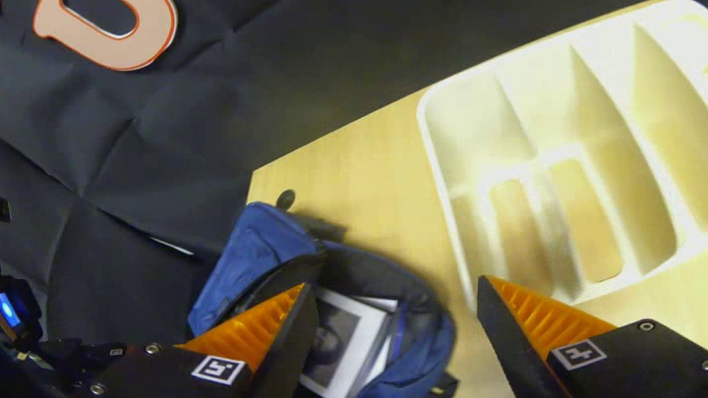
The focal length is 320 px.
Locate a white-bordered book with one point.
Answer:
(344, 347)

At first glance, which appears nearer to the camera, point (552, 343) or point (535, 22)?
point (552, 343)

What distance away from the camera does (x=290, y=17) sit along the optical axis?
1.201 ft

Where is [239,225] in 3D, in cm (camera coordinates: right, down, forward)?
(-18.0, 5.2, 48.0)

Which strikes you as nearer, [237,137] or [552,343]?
[552,343]

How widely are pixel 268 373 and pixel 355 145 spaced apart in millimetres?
523

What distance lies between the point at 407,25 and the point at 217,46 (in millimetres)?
293

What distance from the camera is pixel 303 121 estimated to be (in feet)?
1.98

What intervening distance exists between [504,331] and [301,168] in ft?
1.88

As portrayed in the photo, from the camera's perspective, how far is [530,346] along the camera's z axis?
0.285 feet

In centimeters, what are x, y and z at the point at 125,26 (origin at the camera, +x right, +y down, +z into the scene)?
(-36.0, -27.1, 31.7)

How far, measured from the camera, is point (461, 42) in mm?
435

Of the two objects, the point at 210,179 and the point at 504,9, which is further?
the point at 210,179

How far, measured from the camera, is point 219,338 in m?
0.10

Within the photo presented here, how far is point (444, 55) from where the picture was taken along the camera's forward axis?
465mm

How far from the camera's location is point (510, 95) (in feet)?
0.86

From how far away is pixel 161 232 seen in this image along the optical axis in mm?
762

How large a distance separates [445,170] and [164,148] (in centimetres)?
56.0

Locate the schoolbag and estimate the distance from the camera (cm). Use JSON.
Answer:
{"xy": [252, 245], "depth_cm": 44.5}
